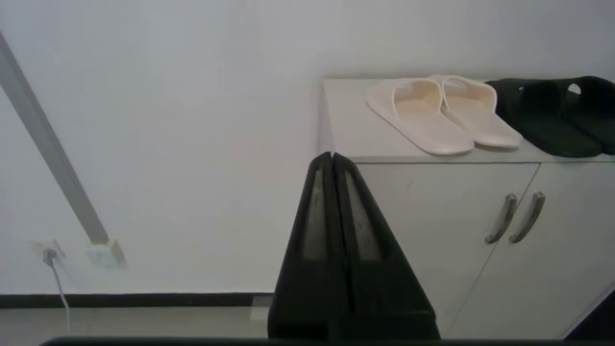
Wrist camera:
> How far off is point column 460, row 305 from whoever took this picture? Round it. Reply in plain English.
The distance between the lens and point column 460, row 305 is 54 centimetres.
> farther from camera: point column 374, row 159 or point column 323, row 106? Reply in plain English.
Of point column 374, row 159 and point column 323, row 106, the more distant from the viewpoint is point column 323, row 106.
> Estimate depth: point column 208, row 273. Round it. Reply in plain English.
The estimated depth of point column 208, row 273 from the camera is 84 centimetres.
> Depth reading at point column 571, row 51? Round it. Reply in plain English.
Point column 571, row 51 is at a depth of 56 centimetres.
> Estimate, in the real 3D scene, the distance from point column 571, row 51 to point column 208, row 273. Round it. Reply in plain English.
The estimated distance from point column 208, row 273 to point column 571, row 51 is 94 centimetres.
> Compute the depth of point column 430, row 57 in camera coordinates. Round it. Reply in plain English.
In this image, the depth of point column 430, row 57 is roughly 55 centimetres.
